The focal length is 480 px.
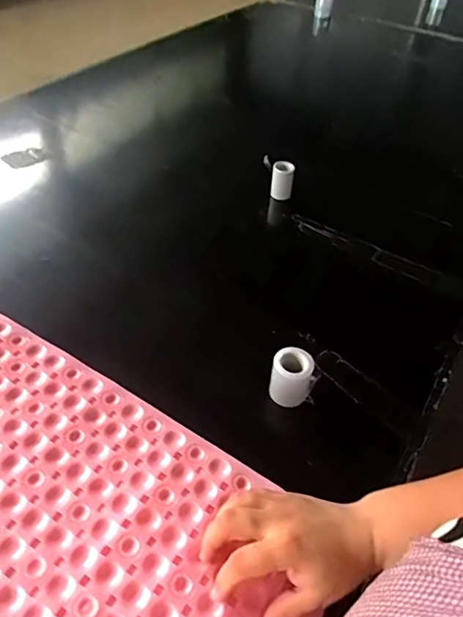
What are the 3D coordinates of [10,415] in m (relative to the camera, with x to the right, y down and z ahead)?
(-0.231, 0.111, 0.506)

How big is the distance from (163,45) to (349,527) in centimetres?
162.7

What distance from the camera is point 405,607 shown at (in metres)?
0.263

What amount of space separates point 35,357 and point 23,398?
0.060 m

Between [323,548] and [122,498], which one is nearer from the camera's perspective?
[323,548]

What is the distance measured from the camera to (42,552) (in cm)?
41.9

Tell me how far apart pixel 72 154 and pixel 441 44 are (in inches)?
72.10

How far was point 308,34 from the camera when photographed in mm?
2577

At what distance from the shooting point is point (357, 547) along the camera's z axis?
0.400 metres

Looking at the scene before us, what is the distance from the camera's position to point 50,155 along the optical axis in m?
1.080

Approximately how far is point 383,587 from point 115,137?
3.585 feet

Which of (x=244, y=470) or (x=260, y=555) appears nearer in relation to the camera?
(x=260, y=555)

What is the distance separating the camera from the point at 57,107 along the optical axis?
124.8 centimetres

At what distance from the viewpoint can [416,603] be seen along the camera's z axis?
0.261m

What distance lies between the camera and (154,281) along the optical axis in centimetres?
95.3

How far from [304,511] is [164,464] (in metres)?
0.149

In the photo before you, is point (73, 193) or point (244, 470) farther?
point (73, 193)

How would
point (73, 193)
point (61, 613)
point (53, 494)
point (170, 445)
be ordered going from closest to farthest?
point (61, 613)
point (53, 494)
point (170, 445)
point (73, 193)

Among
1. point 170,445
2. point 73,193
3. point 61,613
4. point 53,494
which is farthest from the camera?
point 73,193

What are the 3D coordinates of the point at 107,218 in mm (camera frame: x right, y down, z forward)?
(-245, -178, 953)

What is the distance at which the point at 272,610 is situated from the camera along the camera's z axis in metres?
0.407

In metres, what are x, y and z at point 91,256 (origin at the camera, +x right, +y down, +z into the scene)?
(-0.242, -0.089, 0.835)

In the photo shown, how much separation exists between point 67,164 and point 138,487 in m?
0.838
